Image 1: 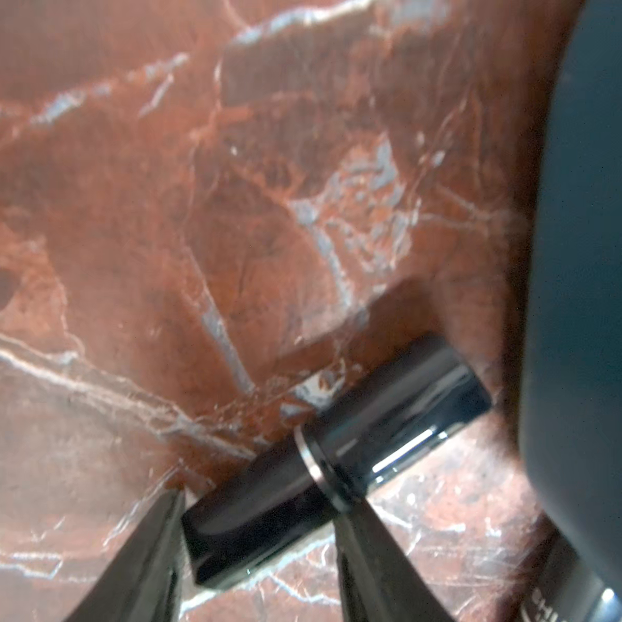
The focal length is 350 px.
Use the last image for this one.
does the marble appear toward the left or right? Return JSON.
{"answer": "left"}
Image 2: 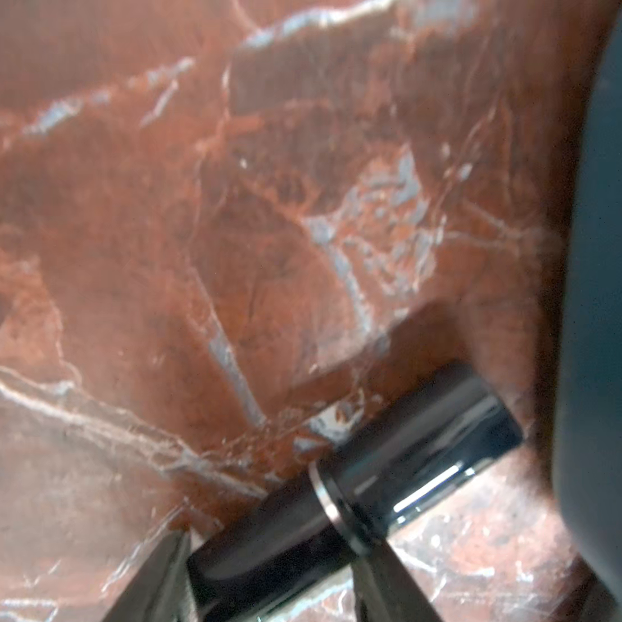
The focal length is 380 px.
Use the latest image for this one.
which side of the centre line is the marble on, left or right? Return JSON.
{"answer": "left"}
